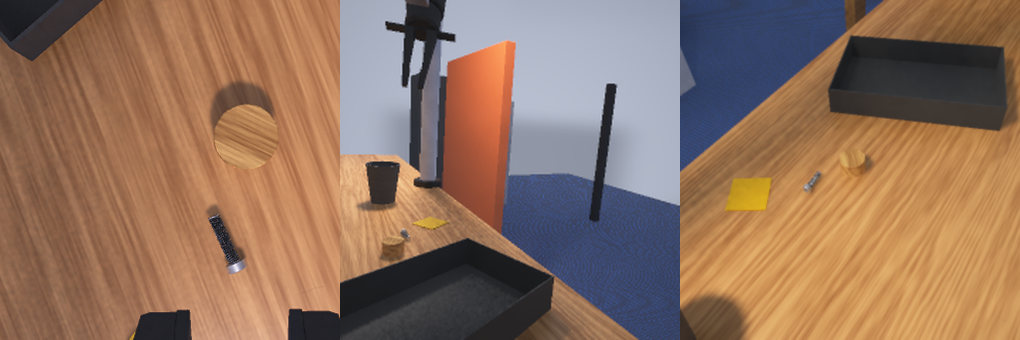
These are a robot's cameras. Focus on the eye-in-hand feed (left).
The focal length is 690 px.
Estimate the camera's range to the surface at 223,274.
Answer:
Somewhere near 40.6 cm.
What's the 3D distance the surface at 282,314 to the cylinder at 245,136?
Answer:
roughly 11.0 cm
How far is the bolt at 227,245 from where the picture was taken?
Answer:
The bolt at 227,245 sits about 39.8 cm away.
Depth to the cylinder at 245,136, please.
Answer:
38.2 cm from the camera.
